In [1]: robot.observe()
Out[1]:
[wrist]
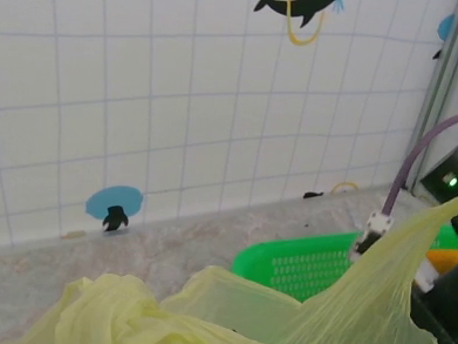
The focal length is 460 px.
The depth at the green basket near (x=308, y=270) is 21.4 inches.
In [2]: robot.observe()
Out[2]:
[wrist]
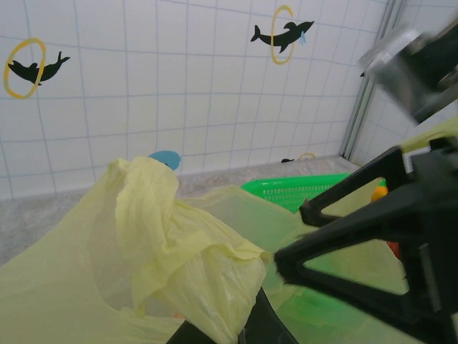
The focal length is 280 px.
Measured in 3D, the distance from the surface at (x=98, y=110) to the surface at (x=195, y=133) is 8.7 inches.
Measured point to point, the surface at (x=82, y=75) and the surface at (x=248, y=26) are 14.4 inches apart.
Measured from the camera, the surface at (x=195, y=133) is 27.0 inches away.
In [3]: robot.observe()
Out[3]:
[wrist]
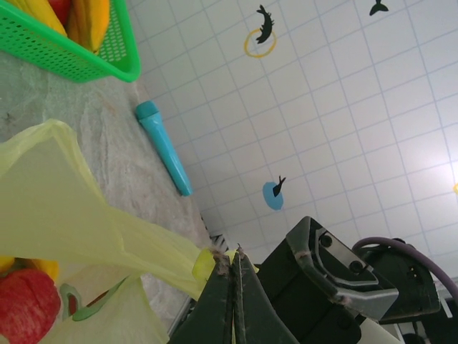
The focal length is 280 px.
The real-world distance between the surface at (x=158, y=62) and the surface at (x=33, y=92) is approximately 16.5 inches.
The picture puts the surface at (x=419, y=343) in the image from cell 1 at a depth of 10.3 inches.
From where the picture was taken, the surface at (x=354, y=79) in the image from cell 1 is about 32.5 inches away.
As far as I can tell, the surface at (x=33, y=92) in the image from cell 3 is 15.1 inches from the camera.
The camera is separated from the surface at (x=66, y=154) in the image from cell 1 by 25.0 inches.
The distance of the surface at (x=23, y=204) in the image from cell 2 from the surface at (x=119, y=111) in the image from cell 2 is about 10.1 inches.
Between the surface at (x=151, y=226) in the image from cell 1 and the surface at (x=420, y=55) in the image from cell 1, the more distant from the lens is the surface at (x=420, y=55) in the image from cell 1.
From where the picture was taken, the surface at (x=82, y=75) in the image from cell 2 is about 20.5 inches away.
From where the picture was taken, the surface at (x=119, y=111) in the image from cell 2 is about 22.9 inches away.
